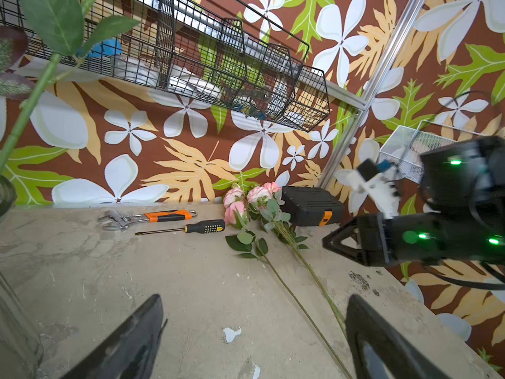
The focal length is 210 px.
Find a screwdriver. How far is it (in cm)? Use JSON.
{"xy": [209, 225], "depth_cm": 49.4}
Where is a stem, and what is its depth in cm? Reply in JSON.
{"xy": [20, 125], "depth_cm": 14.5}
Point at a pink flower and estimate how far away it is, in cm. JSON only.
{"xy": [234, 195], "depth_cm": 59.1}
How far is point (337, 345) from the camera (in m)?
0.386
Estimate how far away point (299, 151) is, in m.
0.753
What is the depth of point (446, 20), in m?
0.598
